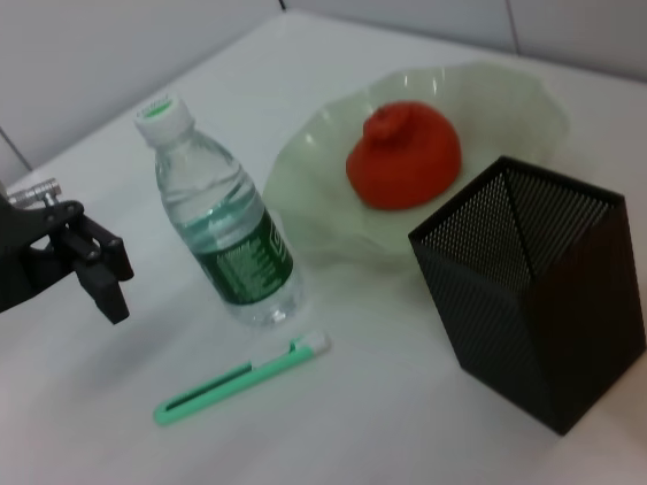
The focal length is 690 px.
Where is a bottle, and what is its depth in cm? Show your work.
Pixel: (212, 200)
Edges: (180, 234), (253, 186)
Size in pixels = √((253 − 180)² + (234 − 186)²) = 87 px
Real size ≈ 5.7 cm
Distance = focal length × real size / size in pixels = 690 × 5.7 / 87 = 45.2 cm
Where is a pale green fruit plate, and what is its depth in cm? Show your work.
Pixel: (500, 108)
Edges: (287, 236), (523, 72)
Size in pixels = √((523 − 287)² + (236 − 72)²) = 287 px
Real size ≈ 21.7 cm
Distance = focal length × real size / size in pixels = 690 × 21.7 / 287 = 52.2 cm
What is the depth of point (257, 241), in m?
0.457
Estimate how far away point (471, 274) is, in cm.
31.7
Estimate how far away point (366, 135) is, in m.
0.520
